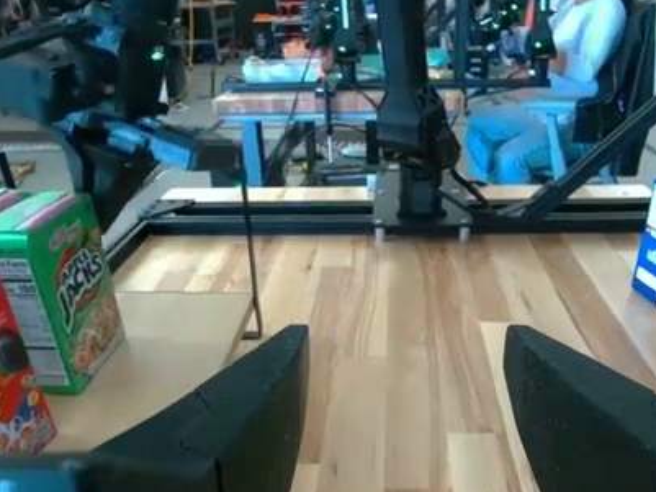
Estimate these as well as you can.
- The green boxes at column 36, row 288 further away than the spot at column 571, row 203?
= No.
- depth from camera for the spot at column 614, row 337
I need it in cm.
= 46.1
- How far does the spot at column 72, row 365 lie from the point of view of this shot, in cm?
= 36.8
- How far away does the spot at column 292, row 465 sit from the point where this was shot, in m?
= 0.090
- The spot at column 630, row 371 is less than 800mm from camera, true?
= Yes.
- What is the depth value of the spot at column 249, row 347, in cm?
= 48.7
